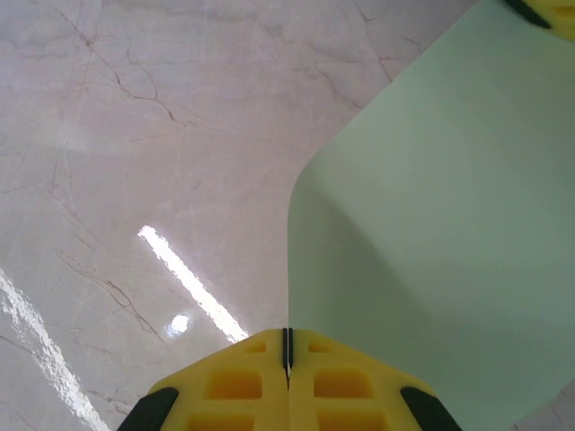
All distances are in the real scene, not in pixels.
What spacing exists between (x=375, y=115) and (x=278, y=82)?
0.035 meters

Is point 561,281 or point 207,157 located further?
point 207,157

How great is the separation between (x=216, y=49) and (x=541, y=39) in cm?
10.4

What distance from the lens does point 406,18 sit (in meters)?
0.115

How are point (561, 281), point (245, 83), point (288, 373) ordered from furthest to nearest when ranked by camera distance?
point (245, 83) > point (561, 281) > point (288, 373)

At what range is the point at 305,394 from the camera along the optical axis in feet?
0.200

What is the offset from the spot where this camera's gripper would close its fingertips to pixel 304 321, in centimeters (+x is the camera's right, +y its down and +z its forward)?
(0.5, 0.0, 2.4)

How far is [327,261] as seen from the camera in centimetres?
11.7

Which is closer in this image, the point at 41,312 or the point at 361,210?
the point at 361,210

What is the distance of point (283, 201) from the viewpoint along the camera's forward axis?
4.73 inches

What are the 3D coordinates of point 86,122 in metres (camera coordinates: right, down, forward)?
(-0.078, -0.037, 0.139)

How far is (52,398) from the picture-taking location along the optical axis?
0.443 ft

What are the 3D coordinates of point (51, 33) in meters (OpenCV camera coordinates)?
(-0.096, -0.076, 0.146)

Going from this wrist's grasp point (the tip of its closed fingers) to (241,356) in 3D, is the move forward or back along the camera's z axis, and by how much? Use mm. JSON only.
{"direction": "back", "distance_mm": 17}

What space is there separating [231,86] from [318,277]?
0.074m

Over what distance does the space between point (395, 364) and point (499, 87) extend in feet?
0.297

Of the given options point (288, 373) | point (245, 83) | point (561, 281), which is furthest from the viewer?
point (245, 83)

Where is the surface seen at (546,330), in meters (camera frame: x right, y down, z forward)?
(0.075, 0.033, 0.100)

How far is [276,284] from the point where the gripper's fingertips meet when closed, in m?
0.029

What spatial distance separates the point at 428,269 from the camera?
109mm

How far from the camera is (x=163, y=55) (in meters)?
0.134

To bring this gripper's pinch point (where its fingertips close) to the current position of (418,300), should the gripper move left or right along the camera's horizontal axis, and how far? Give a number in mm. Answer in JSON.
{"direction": "right", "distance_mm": 41}

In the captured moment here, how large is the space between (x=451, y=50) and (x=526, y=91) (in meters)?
0.025

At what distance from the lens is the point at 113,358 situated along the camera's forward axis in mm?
130

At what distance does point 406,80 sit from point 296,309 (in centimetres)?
8.2

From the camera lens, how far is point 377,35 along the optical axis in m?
0.117

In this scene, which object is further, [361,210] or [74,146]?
[74,146]
